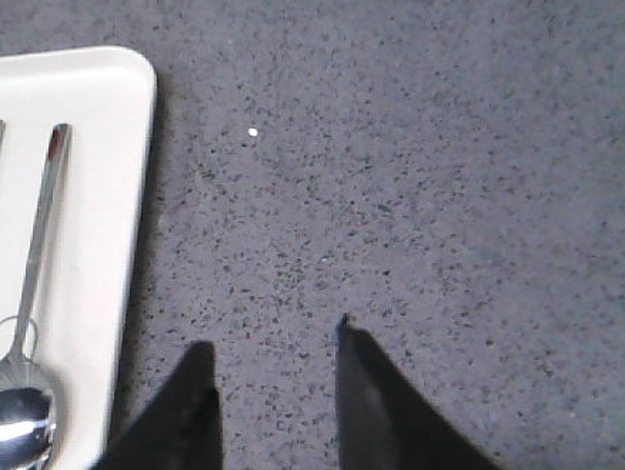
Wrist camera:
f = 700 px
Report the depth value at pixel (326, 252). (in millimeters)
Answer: 304
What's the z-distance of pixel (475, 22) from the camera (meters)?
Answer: 0.380
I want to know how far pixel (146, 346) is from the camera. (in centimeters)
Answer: 28.5
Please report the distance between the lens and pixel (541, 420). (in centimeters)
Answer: 25.6
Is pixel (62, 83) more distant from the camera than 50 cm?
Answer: no
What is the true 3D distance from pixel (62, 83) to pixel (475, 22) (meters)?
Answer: 0.228
